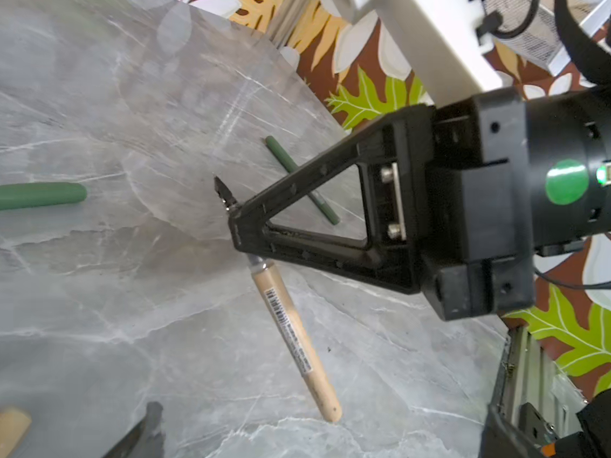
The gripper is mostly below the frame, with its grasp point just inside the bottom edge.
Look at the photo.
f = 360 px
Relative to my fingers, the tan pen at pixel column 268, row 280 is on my left.
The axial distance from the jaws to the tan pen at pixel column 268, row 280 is 0.074 m.
